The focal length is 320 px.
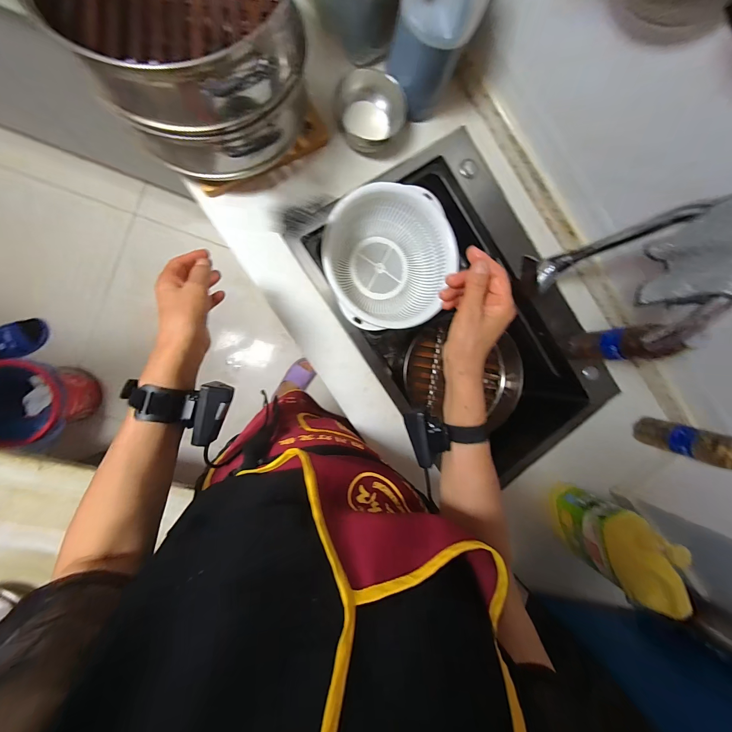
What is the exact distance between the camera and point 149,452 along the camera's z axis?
1.072 feet

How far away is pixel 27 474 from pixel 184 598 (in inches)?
34.58

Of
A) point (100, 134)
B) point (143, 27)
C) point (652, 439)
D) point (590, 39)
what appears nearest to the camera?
point (143, 27)

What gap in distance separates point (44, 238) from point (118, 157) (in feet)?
1.465

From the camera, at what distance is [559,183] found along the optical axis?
0.639 meters

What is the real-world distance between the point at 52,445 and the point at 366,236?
3.696ft

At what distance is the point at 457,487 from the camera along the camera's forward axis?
1.247 ft

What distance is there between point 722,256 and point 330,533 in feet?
1.618

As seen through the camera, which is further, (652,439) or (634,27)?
(652,439)

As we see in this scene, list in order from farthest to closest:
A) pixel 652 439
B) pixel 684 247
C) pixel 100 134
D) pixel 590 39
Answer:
pixel 100 134
pixel 652 439
pixel 590 39
pixel 684 247

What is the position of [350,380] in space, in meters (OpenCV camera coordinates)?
(-0.031, 0.027, 0.627)

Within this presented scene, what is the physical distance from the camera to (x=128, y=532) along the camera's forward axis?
311 millimetres

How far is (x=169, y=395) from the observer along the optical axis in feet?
1.097

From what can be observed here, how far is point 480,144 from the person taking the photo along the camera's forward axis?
68.2 cm

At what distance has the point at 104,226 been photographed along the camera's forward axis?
122.0cm

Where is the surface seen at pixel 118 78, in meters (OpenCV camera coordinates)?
(-0.306, -0.355, 0.397)

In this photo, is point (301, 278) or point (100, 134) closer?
point (301, 278)

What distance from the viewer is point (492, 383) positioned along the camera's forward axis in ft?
2.968

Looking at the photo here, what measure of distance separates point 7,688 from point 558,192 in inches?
35.72

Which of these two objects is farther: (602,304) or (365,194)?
(602,304)

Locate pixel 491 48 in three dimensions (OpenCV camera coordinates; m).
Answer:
(0.227, -0.576, 0.582)

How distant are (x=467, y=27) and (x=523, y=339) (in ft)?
1.881

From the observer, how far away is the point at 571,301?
74.1 centimetres
